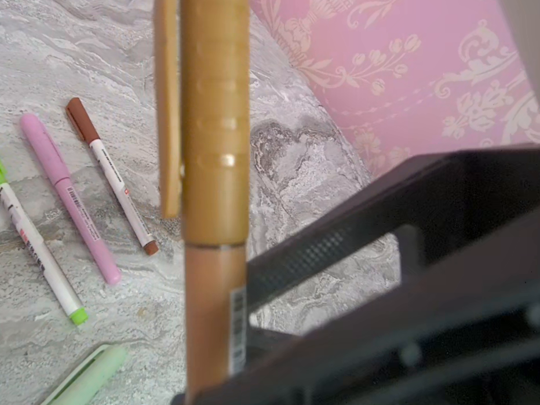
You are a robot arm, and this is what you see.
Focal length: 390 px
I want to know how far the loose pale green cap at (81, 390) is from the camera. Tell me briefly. The camera is 0.213 metres from the loose pale green cap at (81, 390).
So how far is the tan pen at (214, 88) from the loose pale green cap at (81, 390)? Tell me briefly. About 0.212 metres.
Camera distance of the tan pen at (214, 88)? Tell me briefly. Somewhere near 0.067 metres.
